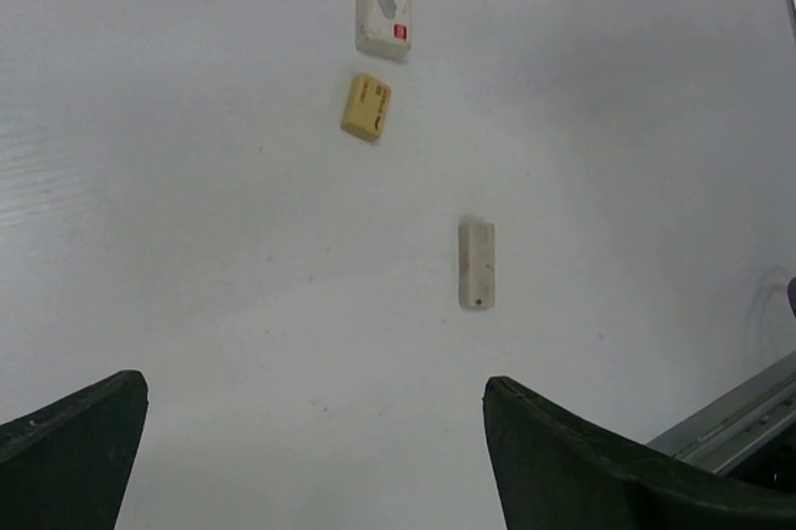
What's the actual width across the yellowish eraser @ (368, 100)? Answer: 2.3 cm
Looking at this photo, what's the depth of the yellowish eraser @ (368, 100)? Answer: 32.0 cm
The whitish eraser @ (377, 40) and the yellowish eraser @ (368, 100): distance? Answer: 3.8 cm
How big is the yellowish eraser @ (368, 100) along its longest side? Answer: 3.5 cm
